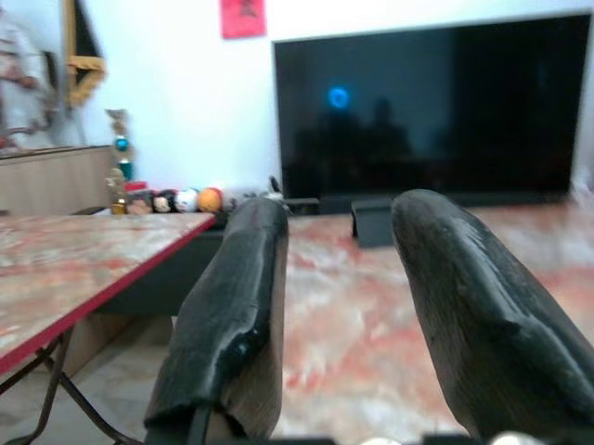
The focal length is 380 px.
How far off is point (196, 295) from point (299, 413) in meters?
0.275

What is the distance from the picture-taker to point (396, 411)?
29.3cm

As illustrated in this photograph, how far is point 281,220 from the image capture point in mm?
88

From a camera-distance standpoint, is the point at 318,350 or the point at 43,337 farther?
the point at 43,337

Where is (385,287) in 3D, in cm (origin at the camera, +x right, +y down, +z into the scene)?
(12.0, 9.3, 50.6)

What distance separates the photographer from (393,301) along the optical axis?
1.526 feet

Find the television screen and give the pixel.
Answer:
(428, 110)

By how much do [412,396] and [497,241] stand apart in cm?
28.1

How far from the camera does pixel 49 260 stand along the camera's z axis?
27.54 inches

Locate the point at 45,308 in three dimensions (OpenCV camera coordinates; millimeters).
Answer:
(-344, 122, 508)

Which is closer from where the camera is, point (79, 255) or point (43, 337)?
point (43, 337)

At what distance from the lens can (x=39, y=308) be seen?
0.509 meters

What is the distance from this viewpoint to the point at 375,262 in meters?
0.592

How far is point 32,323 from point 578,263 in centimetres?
74.8

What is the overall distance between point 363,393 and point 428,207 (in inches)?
10.83

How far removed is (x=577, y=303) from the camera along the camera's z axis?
0.429 m

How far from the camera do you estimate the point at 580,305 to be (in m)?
0.424

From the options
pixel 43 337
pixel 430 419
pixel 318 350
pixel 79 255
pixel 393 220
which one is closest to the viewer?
pixel 393 220
